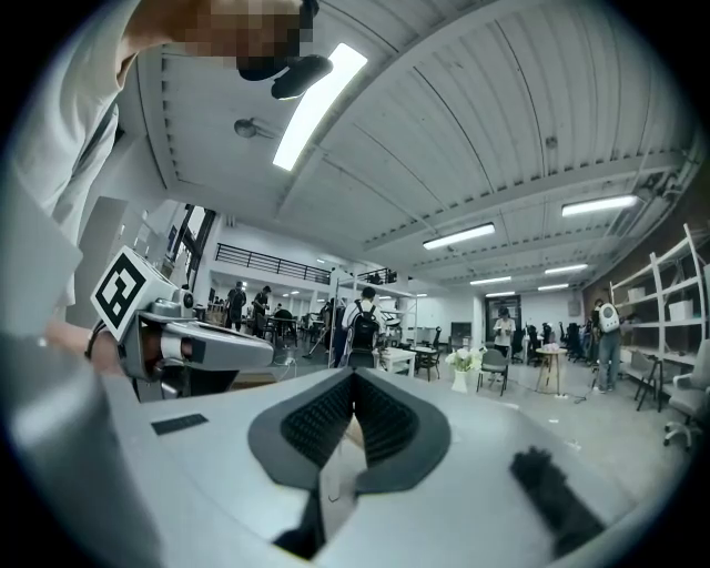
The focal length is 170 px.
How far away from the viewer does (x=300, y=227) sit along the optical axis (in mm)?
2890

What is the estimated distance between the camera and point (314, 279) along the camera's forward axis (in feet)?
16.72

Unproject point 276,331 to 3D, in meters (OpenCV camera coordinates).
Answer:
(-2.168, 1.202, 4.048)

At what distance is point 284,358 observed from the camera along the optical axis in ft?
10.30

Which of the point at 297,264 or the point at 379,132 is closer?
the point at 379,132

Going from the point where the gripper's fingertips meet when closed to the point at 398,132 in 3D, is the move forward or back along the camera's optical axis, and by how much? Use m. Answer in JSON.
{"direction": "forward", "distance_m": 1.149}

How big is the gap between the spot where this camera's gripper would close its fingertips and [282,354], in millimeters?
3923

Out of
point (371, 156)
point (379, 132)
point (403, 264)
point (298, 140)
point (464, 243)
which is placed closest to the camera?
point (298, 140)

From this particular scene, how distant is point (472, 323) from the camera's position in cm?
466.0

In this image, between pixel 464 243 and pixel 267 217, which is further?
pixel 464 243

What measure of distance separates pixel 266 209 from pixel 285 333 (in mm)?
3179

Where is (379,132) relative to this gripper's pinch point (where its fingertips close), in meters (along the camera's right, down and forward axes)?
(0.211, -1.548, 1.172)

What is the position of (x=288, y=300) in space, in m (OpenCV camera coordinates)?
(-2.148, 0.445, 4.866)

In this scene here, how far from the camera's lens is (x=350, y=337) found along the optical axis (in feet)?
5.97

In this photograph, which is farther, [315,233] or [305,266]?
[305,266]

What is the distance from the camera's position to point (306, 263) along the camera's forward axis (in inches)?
202.01

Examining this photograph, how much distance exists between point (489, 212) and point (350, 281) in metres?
2.60

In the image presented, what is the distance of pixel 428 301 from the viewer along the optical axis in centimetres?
529.5

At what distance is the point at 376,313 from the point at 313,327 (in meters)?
3.13

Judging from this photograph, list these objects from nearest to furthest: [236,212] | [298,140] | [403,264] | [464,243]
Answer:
1. [298,140]
2. [236,212]
3. [464,243]
4. [403,264]

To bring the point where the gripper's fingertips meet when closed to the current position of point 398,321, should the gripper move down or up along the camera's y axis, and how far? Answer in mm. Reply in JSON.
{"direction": "down", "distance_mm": 712}

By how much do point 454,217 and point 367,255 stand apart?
216.2 cm

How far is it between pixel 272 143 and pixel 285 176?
50.0 cm

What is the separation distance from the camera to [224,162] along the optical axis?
145.2 centimetres

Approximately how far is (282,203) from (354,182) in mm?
1107

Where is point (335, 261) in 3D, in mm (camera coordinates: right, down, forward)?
(-721, -751, 5052)

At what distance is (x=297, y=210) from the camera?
257.8 cm
